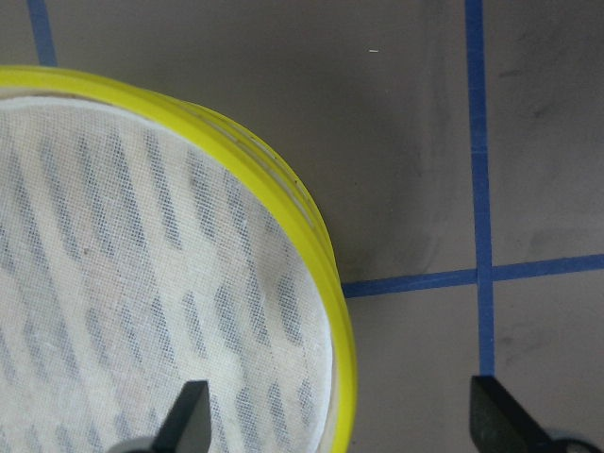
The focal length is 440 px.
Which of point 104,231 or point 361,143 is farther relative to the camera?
point 361,143

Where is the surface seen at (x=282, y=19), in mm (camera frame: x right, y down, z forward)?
(-14, -113, 242)

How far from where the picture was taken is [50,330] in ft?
0.608

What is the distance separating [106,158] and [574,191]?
25.8cm

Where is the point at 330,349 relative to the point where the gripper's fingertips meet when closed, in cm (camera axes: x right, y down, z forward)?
(-0.2, -1.0, 1.4)

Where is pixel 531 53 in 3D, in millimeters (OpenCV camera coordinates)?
(128, -97, 248)

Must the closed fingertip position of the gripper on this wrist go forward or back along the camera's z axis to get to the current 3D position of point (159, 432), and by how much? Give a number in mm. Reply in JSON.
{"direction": "back", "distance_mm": 47}

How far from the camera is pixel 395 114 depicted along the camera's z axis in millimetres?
253

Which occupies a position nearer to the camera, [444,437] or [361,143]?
[361,143]

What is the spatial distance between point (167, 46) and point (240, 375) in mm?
180

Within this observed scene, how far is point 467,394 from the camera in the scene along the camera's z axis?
290mm

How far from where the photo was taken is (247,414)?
192mm

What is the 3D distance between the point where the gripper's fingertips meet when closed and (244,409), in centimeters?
5.5

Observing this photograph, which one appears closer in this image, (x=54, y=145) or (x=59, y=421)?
(x=54, y=145)

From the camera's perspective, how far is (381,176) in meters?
0.260

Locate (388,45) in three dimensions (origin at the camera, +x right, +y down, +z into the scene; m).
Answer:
(0.045, -0.100, 0.245)

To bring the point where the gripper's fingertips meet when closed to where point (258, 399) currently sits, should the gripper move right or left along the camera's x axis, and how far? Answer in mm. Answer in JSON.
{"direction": "left", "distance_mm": 32}

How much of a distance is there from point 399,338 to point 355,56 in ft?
0.575

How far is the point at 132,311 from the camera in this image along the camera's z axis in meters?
0.185

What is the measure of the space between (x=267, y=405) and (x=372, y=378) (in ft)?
0.382

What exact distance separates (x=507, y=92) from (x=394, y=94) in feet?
0.216

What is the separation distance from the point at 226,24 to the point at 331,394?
19.9cm

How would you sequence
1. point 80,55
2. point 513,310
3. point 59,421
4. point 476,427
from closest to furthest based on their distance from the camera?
1. point 476,427
2. point 59,421
3. point 80,55
4. point 513,310

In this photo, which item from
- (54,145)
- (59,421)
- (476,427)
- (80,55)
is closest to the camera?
(476,427)

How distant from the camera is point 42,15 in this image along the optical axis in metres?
0.239

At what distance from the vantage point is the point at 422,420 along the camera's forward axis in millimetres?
294

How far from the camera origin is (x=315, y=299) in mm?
173
